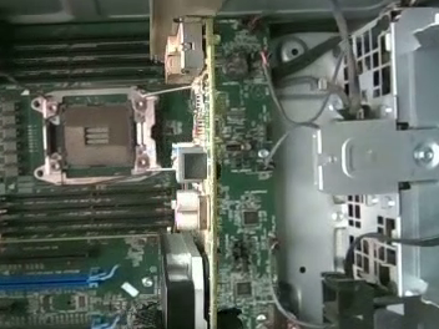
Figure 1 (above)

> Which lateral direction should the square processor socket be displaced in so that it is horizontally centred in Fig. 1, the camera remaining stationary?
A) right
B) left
A
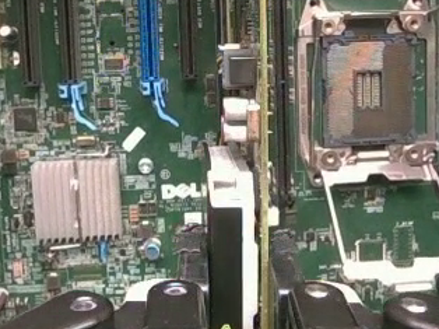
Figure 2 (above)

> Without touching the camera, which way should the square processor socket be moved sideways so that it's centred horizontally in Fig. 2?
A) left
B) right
A
